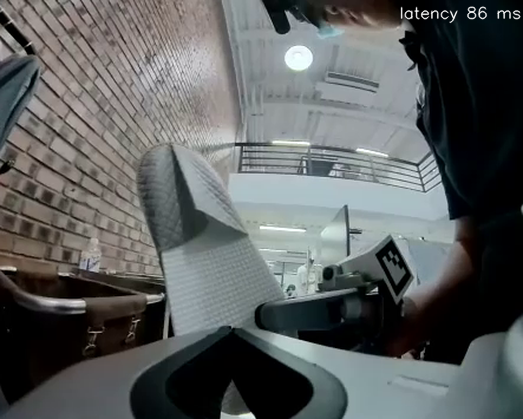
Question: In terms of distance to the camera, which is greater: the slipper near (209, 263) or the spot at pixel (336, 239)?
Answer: The spot at pixel (336, 239)

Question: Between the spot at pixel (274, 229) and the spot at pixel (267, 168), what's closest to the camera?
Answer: The spot at pixel (267, 168)

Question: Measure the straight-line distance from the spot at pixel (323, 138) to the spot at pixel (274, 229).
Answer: Approximately 3.04 meters

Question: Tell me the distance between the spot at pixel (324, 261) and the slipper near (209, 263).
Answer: Approximately 2.16 meters

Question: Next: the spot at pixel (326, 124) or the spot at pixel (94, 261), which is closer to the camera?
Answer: The spot at pixel (94, 261)

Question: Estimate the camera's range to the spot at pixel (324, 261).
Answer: Approximately 2.07 meters

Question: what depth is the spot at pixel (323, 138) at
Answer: Approximately 5.21 meters

